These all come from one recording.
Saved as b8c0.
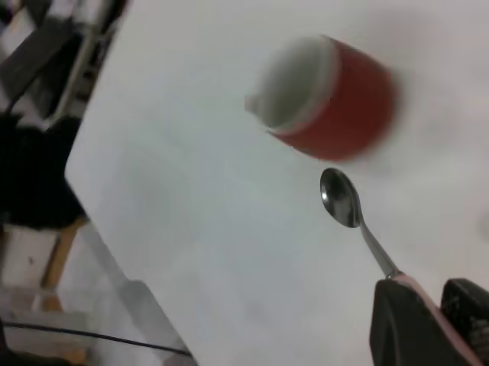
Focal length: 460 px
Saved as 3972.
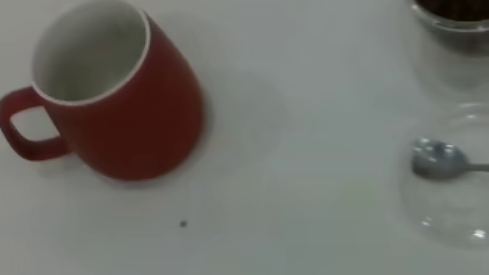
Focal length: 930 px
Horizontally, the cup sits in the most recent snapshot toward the left.
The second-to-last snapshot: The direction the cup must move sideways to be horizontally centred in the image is left.
